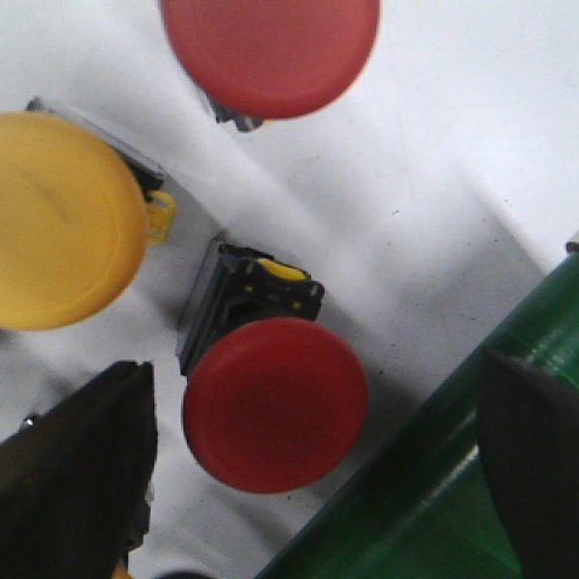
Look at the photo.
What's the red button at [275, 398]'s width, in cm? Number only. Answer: 3.7
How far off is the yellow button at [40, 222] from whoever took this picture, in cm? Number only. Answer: 10.0
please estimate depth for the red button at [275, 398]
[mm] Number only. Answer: 119
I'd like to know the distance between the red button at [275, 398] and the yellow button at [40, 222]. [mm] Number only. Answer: 55
